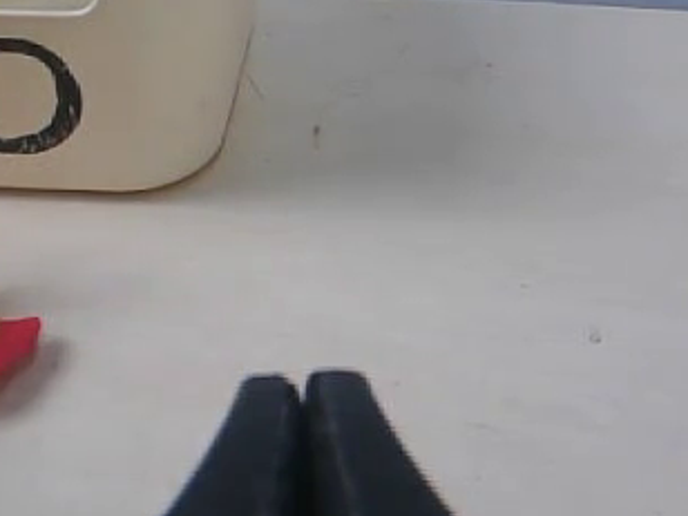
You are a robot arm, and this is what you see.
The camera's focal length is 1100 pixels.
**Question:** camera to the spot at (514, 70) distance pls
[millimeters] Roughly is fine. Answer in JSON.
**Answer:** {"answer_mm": 597}

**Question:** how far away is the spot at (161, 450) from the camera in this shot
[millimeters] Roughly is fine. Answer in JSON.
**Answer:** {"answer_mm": 369}

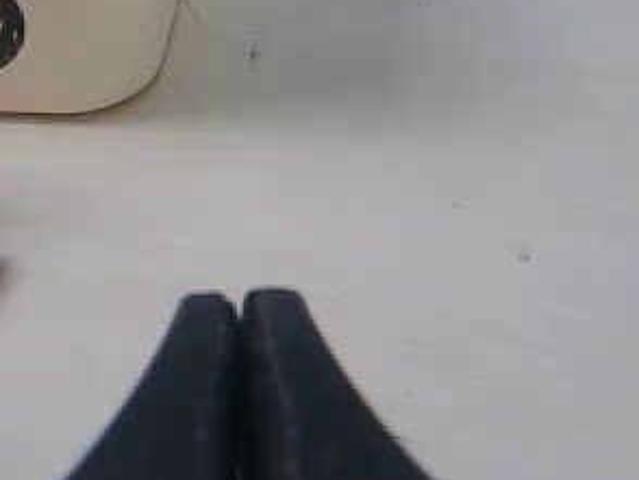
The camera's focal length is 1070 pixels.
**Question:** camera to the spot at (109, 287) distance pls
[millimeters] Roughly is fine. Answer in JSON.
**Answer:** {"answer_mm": 398}

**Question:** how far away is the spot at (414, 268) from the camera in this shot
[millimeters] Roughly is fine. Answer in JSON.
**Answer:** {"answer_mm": 414}

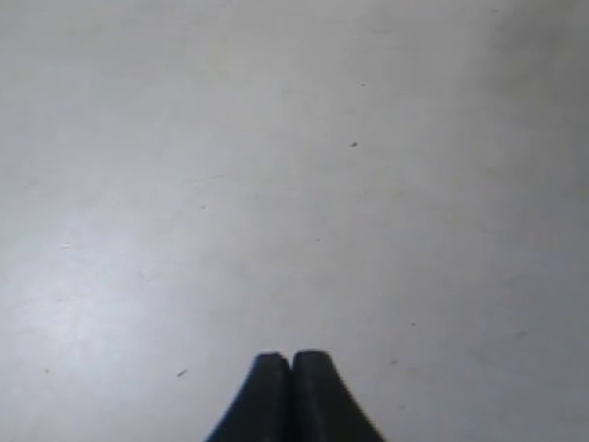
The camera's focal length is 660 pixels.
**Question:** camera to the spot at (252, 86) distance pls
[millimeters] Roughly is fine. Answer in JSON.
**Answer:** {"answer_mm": 381}

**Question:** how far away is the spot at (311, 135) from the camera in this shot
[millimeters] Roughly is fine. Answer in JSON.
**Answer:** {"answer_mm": 346}

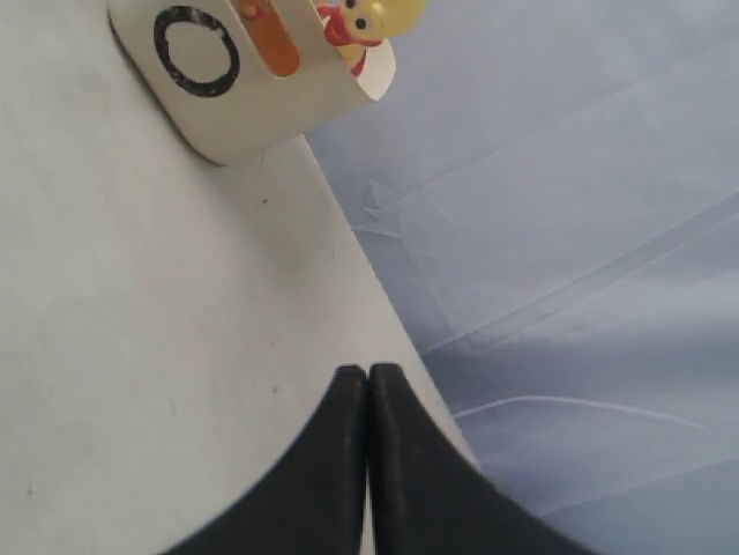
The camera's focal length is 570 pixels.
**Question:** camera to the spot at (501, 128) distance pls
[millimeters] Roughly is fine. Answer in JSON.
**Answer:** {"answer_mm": 737}

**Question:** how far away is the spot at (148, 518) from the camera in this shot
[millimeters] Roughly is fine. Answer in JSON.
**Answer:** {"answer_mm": 284}

